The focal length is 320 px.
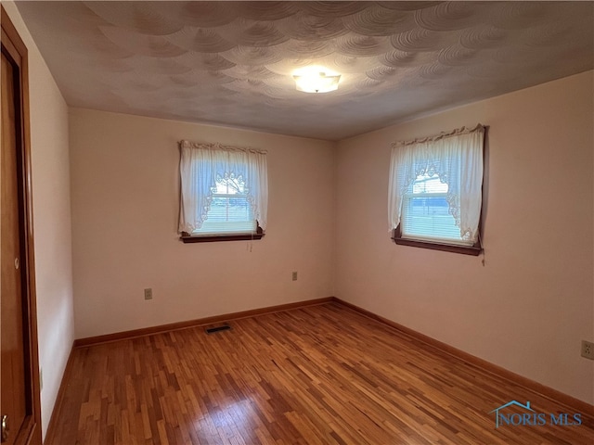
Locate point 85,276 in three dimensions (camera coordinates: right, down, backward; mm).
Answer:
(-2054, 528, -3066)

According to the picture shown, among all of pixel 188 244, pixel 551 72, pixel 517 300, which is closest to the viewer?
pixel 551 72

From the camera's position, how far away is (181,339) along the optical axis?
10.6ft

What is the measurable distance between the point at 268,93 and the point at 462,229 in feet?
6.68

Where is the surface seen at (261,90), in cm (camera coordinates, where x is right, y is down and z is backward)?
(-28, -103, -246)

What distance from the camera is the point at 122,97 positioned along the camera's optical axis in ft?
8.70

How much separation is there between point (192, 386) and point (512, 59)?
3115 millimetres

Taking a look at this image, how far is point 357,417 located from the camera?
2049mm

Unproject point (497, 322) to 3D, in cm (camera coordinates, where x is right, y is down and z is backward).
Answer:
(167, 83, -263)

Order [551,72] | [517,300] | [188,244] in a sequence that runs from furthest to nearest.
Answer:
[188,244] > [517,300] > [551,72]

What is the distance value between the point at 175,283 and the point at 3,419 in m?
2.29

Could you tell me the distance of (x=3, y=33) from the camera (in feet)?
4.18

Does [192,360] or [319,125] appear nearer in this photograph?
[192,360]

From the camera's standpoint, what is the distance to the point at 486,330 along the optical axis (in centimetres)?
271

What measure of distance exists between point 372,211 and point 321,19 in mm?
2618

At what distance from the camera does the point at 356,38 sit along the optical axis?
1.68 m

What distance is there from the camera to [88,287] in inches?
121

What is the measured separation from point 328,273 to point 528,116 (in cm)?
295

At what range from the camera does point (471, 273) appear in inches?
111

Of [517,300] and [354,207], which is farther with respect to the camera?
[354,207]

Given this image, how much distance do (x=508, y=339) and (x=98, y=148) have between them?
4.03 metres

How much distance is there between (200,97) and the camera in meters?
2.63

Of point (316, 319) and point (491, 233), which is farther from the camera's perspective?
point (316, 319)
